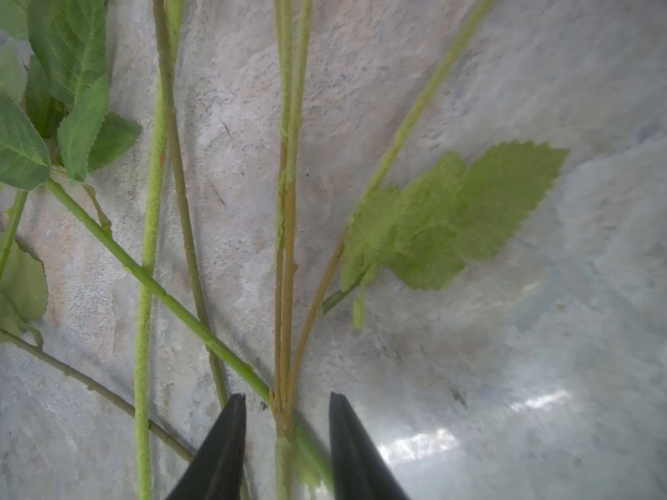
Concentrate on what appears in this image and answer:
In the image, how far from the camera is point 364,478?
0.205 ft

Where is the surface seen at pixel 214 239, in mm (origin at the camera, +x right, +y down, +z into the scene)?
(-58, -5, 127)

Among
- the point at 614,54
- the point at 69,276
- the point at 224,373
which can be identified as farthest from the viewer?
the point at 69,276

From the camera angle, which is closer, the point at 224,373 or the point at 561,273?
the point at 561,273

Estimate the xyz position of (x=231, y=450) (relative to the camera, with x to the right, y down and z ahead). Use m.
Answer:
(-0.024, 0.044, 0.063)

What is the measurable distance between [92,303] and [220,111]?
5.19 inches

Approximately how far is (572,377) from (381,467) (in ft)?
0.241

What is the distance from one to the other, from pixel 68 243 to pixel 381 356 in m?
0.191

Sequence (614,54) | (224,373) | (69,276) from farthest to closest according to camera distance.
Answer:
(69,276) > (224,373) > (614,54)

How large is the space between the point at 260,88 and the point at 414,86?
0.062 metres

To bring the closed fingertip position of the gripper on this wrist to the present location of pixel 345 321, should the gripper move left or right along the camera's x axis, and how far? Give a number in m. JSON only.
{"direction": "right", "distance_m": 0.018}

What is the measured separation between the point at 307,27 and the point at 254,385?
0.142 metres

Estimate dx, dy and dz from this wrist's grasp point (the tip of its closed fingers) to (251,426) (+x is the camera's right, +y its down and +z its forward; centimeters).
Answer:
(-2.4, 2.6, 3.2)

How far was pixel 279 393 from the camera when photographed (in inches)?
4.70

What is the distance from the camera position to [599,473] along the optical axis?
10.2 cm

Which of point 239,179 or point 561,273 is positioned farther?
point 239,179

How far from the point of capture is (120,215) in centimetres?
13.9

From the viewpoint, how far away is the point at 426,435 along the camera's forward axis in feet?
0.367

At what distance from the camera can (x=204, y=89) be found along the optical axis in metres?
0.123

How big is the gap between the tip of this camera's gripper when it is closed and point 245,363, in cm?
4.2

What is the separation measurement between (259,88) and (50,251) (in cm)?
16.9

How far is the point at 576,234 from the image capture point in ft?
0.324

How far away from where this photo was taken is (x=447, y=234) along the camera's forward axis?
9.3 centimetres

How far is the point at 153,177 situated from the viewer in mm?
128

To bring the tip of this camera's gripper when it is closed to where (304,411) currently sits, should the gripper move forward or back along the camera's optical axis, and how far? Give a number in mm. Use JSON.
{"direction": "forward", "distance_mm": 28}

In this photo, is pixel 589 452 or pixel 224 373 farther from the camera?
pixel 224 373

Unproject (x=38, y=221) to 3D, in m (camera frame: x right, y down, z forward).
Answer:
(-0.194, -0.018, 0.157)
